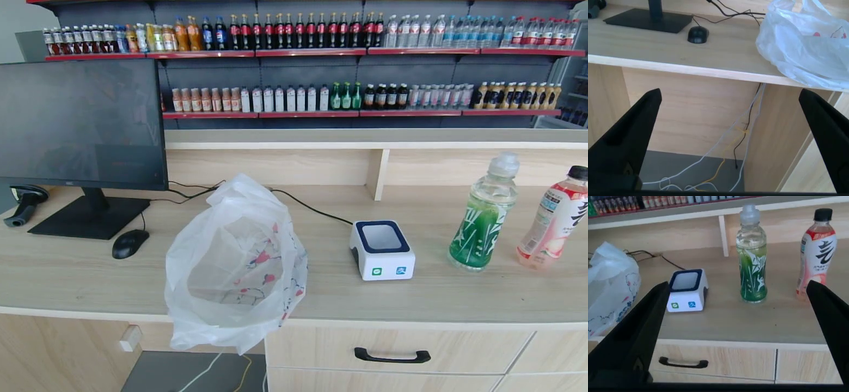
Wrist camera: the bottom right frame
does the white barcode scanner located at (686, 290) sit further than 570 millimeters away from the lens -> No
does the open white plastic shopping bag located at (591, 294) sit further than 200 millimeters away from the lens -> Yes
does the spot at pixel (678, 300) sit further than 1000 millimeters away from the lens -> No
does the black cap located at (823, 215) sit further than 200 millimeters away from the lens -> Yes
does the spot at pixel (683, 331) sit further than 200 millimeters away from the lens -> Yes
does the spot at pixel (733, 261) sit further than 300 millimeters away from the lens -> Yes
